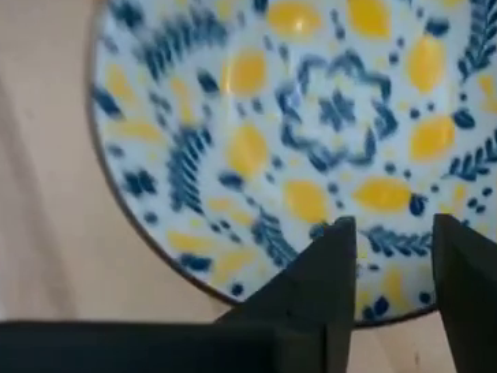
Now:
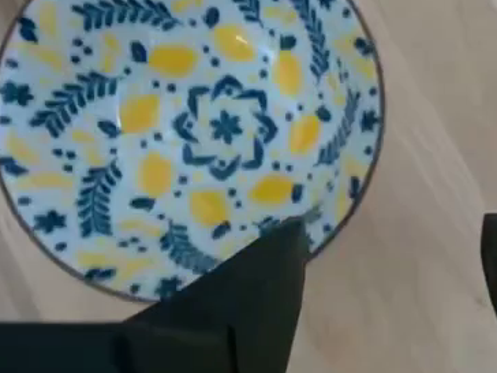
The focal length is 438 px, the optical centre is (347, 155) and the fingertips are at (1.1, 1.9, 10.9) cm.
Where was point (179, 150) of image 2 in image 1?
[278, 127]
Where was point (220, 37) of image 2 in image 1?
[355, 5]
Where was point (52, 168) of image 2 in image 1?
[147, 117]
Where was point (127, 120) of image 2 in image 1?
[230, 79]
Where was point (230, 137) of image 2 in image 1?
[339, 123]
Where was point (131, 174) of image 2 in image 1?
[223, 143]
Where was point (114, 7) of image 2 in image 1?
out of view
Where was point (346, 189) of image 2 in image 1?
out of view
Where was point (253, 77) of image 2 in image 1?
[380, 59]
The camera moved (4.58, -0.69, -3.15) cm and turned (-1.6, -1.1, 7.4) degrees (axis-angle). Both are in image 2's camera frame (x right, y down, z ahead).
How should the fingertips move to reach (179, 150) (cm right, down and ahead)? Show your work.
In image 1: (278, 127)
Lens distortion: small
Without the rotation = (278, 127) rotated by (1.6, 1.1, -7.4) degrees = (283, 123)
Shift in x = 283 - 179 = 104 px
Pixels from centre = 283 - 347 = -64 px
Depth = (focal length * move right - pixels from centre * move ahead) / shift = (438 * 4.58 - (-64) * (-3.15)) / 104 = (2006.04 - 201.6) / 104 = 1804.44 / 104 = 17.4 cm
Right of the camera = (x - centre x) * depth / focal length = (179 - 347) * 17.4 / 438 = -6.7 cm
Down from the camera = (y - centre y) * depth / focal length = (150 - 155) * 17.4 / 438 = -0.2 cm
From the fingertips = (right, down, depth) - fingertips = (-6.7, -0.2, 17.4) - (1.1, 1.9, 10.9) = (-7.8, -2.1, 6.5) cm
Between the fingers? no
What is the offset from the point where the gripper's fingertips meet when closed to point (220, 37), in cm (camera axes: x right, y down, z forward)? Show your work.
In image 1: (355, 5)
Lens distortion: small
Without the rotation = (355, 5) rotated by (1.6, 1.1, -7.4) degrees = (343, -9)
Shift in x = 343 - 220 = 123 px
Pixels from centre = 343 - 347 = -4 px
Depth = (focal length * move right - pixels from centre * move ahead) / shift = (438 * 4.58 - (-4) * (-3.15)) / 123 = (2006.04 - 12.6) / 123 = 1993.44 / 123 = 16.2 cm
Right of the camera = (x - centre x) * depth / focal length = (220 - 347) * 16.2 / 438 = -4.7 cm
Down from the camera = (y - centre y) * depth / focal length = (37 - 155) * 16.2 / 438 = -4.4 cm
From the fingertips = (right, down, depth) - fingertips = (-4.7, -4.4, 16.2) - (1.1, 1.9, 10.9) = (-5.8, -6.3, 5.3) cm
Between the fingers? no
